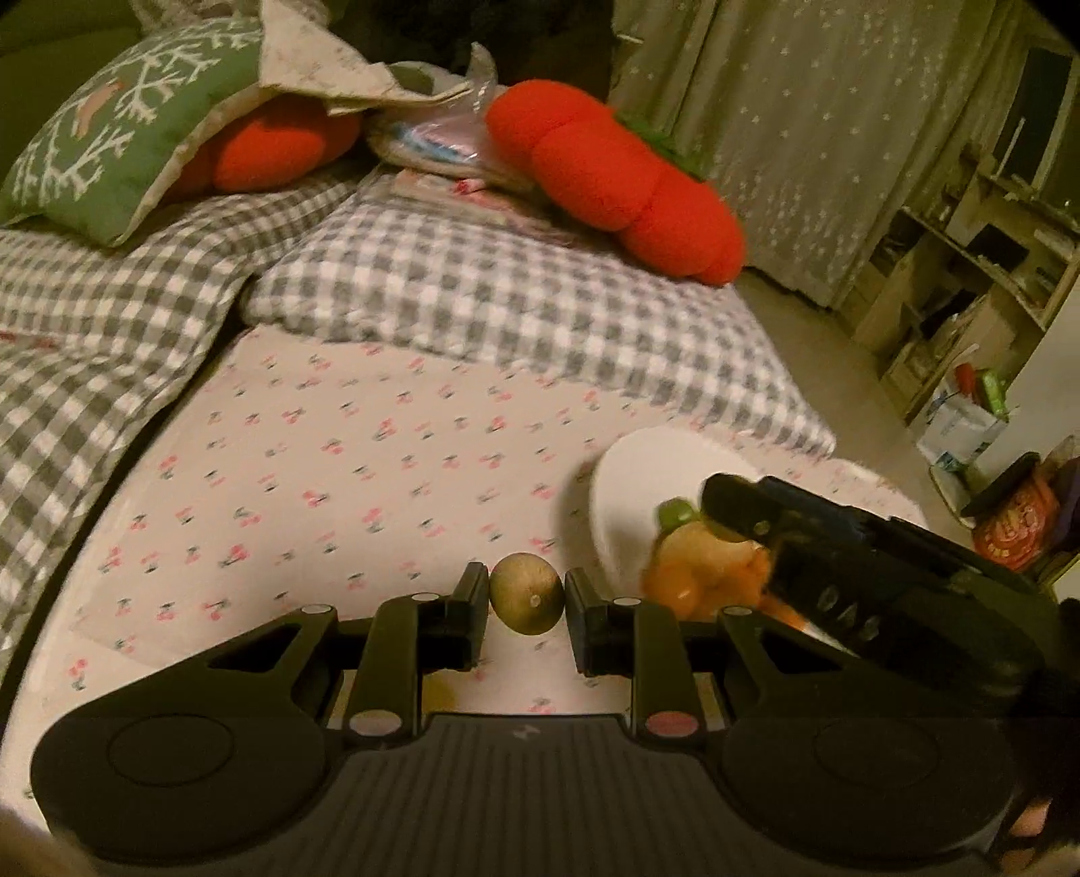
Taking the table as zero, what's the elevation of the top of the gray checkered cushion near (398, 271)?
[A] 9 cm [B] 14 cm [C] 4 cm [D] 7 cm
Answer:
D
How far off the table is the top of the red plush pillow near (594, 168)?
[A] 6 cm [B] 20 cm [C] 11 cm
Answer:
B
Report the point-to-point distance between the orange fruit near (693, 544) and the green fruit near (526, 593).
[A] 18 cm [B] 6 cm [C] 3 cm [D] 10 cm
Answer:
A
